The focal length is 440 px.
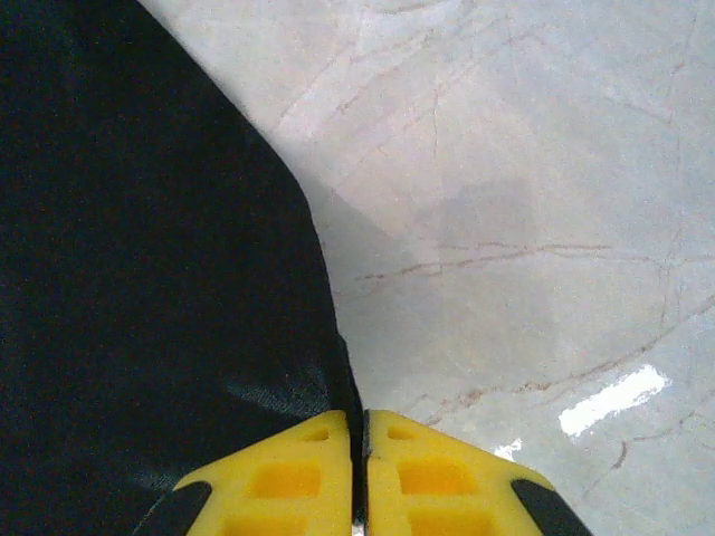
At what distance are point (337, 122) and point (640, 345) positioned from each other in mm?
119

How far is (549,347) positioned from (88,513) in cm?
18.4

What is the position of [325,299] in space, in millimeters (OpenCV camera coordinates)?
(-9, 10, 144)

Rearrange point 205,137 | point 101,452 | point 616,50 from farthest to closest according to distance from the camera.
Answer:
point 101,452 → point 205,137 → point 616,50

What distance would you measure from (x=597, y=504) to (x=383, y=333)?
8.8cm

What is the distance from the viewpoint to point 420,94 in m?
0.140

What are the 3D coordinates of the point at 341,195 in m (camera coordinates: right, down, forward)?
(-0.004, -0.025, 0.151)

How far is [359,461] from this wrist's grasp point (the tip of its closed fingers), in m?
0.013

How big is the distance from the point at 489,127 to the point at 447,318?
0.062 m

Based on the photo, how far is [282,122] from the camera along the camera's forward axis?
15.4 cm

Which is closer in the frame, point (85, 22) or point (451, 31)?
point (451, 31)

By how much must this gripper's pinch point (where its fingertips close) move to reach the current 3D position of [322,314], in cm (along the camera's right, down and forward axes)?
(-1.1, -2.1, 5.0)

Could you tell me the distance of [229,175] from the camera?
14.5 cm

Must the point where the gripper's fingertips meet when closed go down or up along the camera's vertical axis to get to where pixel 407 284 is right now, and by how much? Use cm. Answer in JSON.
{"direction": "up", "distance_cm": 3.0}

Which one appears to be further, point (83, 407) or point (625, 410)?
point (83, 407)

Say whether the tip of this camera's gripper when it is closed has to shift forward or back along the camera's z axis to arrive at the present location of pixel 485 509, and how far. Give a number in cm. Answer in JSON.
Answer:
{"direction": "back", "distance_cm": 3.6}

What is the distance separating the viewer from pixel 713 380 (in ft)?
0.417

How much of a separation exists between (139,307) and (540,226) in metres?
0.137

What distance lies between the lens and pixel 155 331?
0.153 metres

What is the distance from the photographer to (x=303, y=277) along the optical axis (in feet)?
0.466

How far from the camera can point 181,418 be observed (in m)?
0.156

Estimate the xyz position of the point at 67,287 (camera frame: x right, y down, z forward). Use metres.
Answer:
(-0.106, 0.007, 0.161)

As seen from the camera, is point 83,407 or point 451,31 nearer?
point 451,31

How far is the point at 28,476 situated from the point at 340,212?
16.7 centimetres

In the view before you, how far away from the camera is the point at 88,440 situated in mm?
168

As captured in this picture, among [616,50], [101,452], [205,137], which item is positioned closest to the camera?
[616,50]

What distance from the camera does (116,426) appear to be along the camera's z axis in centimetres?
16.3
